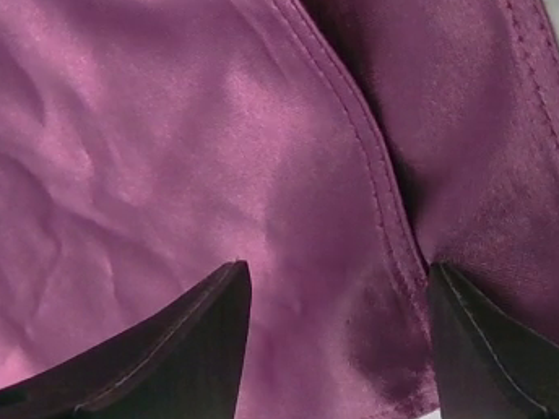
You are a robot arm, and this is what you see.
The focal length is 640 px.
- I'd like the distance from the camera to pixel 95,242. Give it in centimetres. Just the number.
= 19.3
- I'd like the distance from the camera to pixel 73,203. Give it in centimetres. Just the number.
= 19.0
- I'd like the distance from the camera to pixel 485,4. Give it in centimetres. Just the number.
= 11.7
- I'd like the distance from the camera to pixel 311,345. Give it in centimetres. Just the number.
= 16.7
